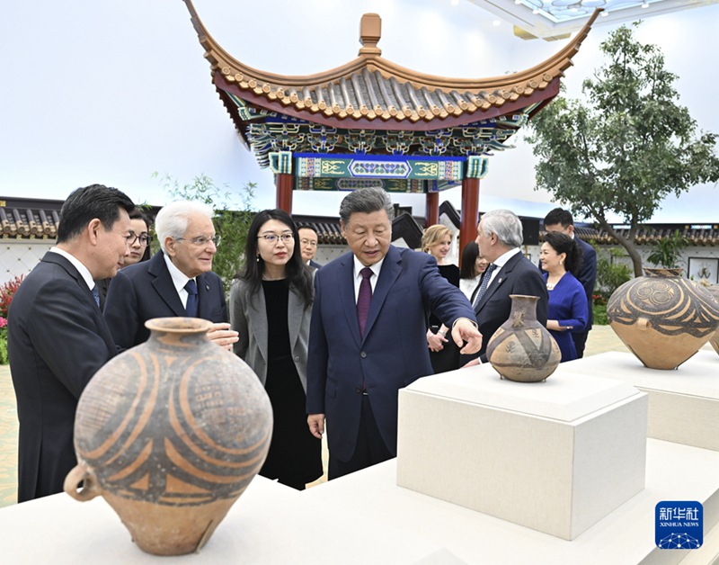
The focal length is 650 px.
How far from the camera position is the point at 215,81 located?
592 centimetres

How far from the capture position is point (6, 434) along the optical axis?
14.4 feet

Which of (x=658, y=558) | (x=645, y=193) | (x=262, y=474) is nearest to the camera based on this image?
(x=658, y=558)

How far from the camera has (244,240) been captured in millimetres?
7301

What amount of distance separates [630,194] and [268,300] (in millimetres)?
10709

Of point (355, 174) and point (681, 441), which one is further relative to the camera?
point (355, 174)

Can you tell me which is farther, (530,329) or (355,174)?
(355,174)

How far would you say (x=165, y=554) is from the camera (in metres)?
1.05

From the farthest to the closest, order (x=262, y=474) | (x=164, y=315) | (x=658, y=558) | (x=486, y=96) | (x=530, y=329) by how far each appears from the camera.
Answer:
(x=486, y=96)
(x=262, y=474)
(x=164, y=315)
(x=530, y=329)
(x=658, y=558)

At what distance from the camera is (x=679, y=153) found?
11.8 m

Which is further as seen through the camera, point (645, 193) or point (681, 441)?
point (645, 193)

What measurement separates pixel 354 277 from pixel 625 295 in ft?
3.49

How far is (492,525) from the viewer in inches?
65.5

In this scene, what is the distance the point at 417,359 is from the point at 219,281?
89 cm

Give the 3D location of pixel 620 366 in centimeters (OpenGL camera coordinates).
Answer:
(107, -34, -264)

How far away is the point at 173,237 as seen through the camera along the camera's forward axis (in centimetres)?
229

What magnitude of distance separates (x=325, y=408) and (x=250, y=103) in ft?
14.0

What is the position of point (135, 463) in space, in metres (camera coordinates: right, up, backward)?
(-0.32, -0.26, -0.94)

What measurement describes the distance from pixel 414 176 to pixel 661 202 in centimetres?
1058

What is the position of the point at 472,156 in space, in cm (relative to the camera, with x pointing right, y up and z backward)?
(120, 133, -686)

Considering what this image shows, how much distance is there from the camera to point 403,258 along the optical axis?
240 centimetres

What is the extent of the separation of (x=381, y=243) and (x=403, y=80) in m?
5.48

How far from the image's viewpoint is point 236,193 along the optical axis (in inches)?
414
